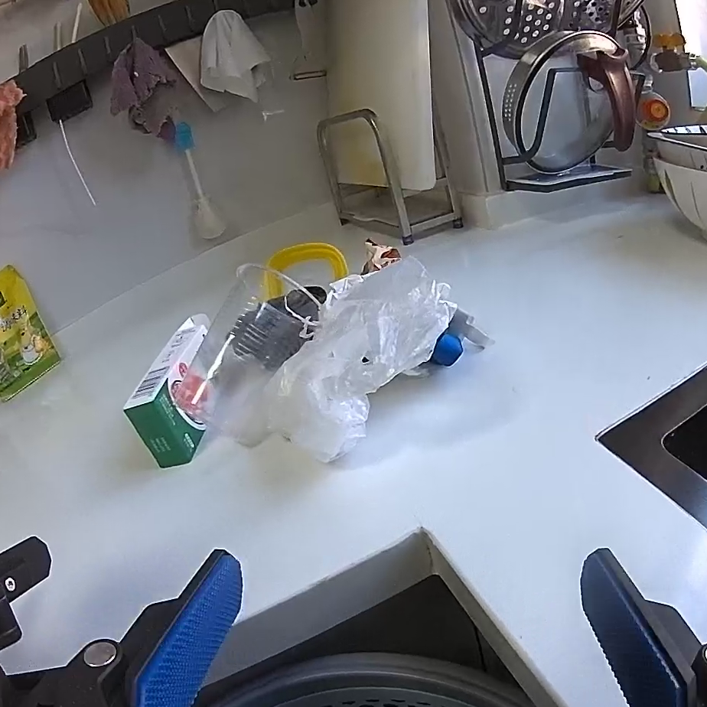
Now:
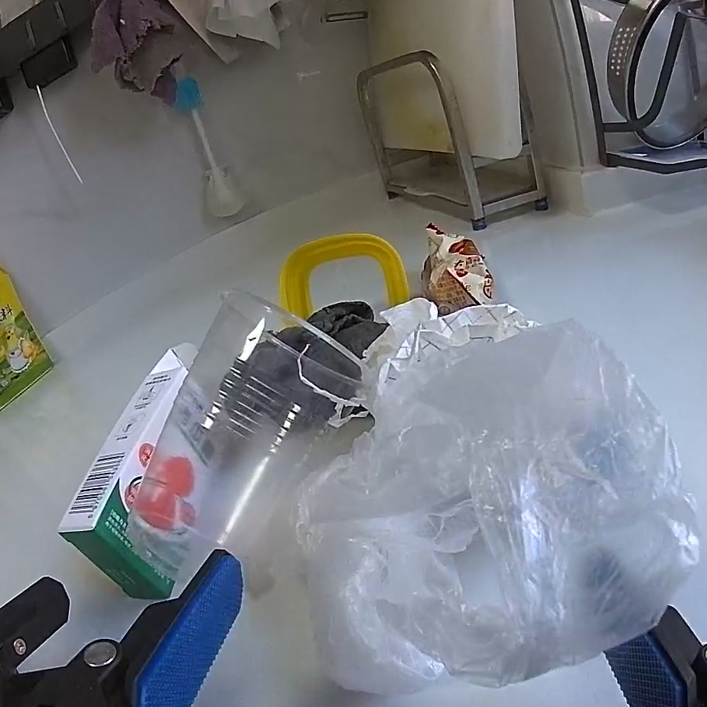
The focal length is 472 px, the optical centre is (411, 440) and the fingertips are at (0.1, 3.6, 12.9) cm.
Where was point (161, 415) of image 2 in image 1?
[191, 349]
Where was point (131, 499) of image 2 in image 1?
[174, 391]
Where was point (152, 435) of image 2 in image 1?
[186, 359]
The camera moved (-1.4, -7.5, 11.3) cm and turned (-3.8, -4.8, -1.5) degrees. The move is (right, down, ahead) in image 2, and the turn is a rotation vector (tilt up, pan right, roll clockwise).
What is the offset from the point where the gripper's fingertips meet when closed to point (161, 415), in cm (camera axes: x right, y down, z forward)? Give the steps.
Match in image 1: (191, 349)
Lens distortion: too large to triangulate
Depth by eye: about 18.8 cm
Right of the camera: about -11.1 cm
Down from the camera: about -1.1 cm
Offset = (right, down, depth) - fingertips = (-11.1, -1.1, 18.8) - (0.1, 3.6, 12.9) = (-11.2, -4.7, 5.9) cm
Would closing now pinch that exact spot? no
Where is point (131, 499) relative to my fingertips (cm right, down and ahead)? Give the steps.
Match in image 1: (174, 391)
Lens distortion: too large to triangulate
Depth by eye: about 16.2 cm
Right of the camera: about -11.0 cm
Down from the camera: about 2.3 cm
Offset = (right, down, depth) - fingertips = (-11.0, 2.3, 16.2) - (0.1, 3.6, 12.9) = (-11.1, -1.3, 3.3) cm
Would closing now pinch that exact spot? no
